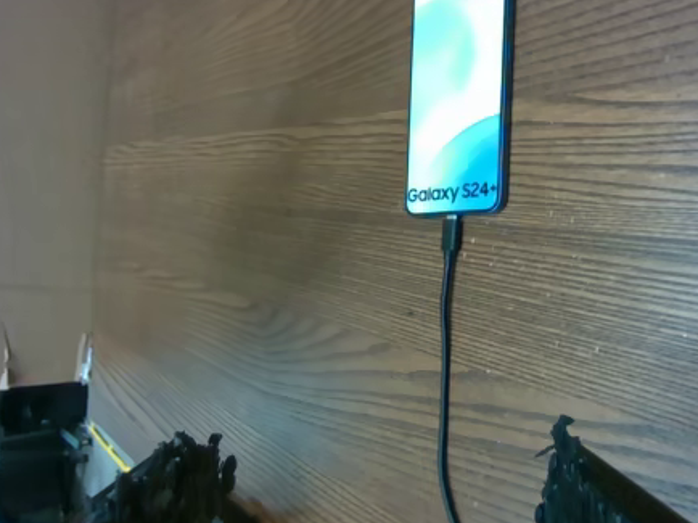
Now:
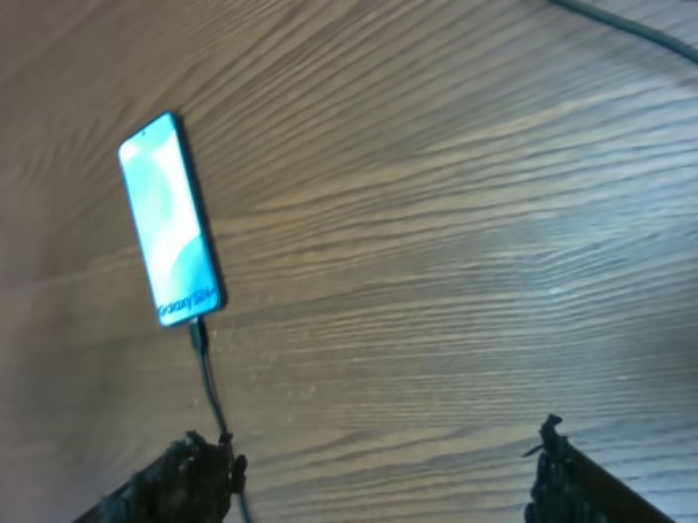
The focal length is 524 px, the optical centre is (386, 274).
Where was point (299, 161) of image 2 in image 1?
[694, 42]
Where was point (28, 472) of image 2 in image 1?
[208, 316]
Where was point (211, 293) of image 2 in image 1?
[489, 191]
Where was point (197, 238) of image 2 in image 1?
[491, 119]
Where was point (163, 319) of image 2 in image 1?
[411, 205]
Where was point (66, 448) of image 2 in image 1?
[253, 307]
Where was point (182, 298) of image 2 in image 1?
[445, 187]
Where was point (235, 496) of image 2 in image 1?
[437, 432]
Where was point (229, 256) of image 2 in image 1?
[527, 150]
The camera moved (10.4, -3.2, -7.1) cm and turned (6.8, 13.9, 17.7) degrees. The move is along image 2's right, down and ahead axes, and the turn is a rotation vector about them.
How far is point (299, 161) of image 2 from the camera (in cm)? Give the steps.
In image 1: (694, 42)
Lens distortion: small
Corrected for the turn = (694, 42) rotated by (-6.8, -13.9, -17.7) degrees = (471, 76)
Parallax in x = 471 - 299 = 172 px
Pixels from centre = 471 - 386 = 85 px
Depth = (focal length * move right - pixels from centre * move ahead) / parallax = (524 * 10.4 - 85 * (-7.1)) / 172 = (5449.6 - (-603.5)) / 172 = 6053.1 / 172 = 35.2 cm
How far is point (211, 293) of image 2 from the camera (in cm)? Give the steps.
In image 1: (489, 191)
Lens distortion: small
Corrected for the turn = (489, 191) rotated by (-6.8, -13.9, -17.7) degrees = (342, 247)
Parallax in x = 342 - 211 = 131 px
Pixels from centre = 342 - 386 = -44 px
Depth = (focal length * move right - pixels from centre * move ahead) / parallax = (524 * 10.4 - (-44) * (-7.1)) / 131 = (5449.6 - 312.4) / 131 = 5137.2 / 131 = 39.2 cm
